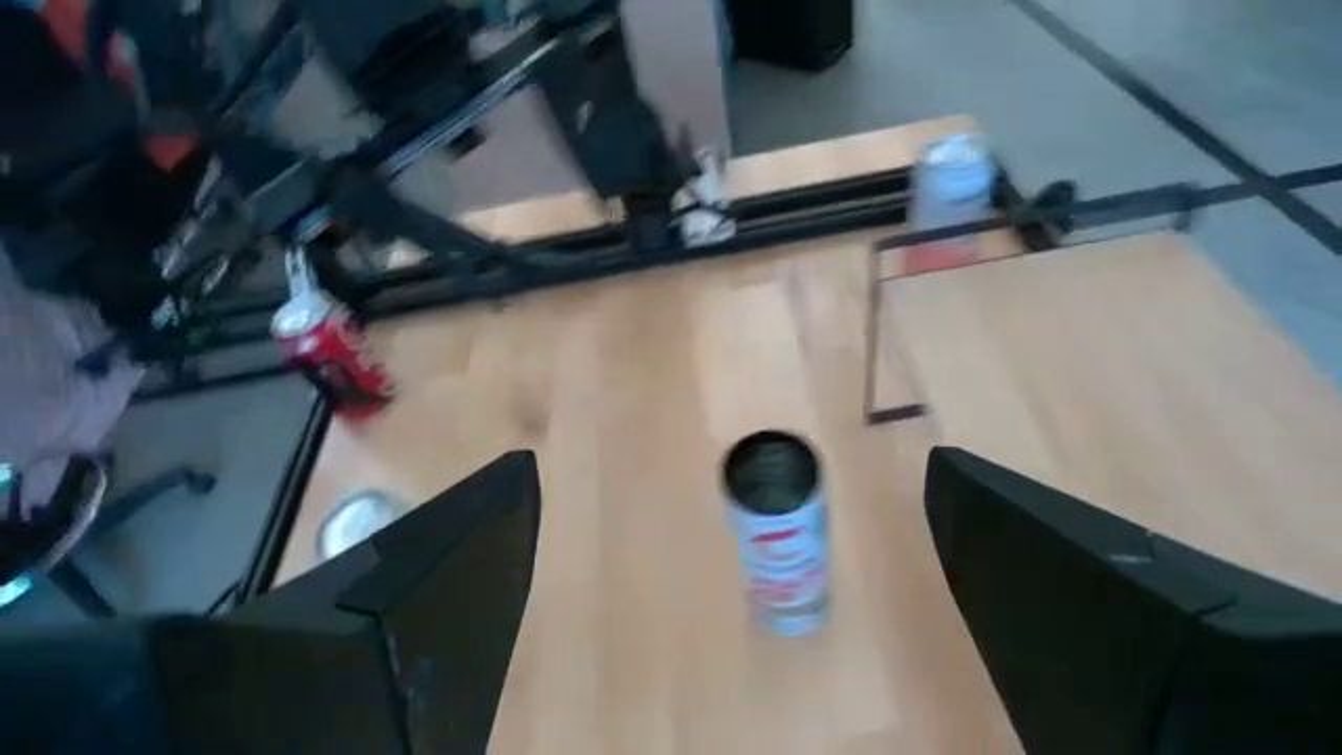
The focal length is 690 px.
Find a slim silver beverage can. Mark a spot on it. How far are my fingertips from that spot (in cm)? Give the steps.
Where the fingertips would meet: at (735, 493), depth ≈ 10.9 cm
Slim silver beverage can: at (361, 516), depth ≈ 44.2 cm
Forward = object depth - fingertip depth = 44.2 - 10.9 = 33.3 cm
Right of the fingertips ≈ -20.9 cm
Down from the fingertips ≈ 7.2 cm
Total distance = sqrt(forward^2 + right^2 + down^2) = sqrt(33.3^2 + (-20.9)^2 + 7.2^2) = 40.0 cm
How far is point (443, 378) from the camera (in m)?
0.702
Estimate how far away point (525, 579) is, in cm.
10.1
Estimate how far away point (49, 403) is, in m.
1.964
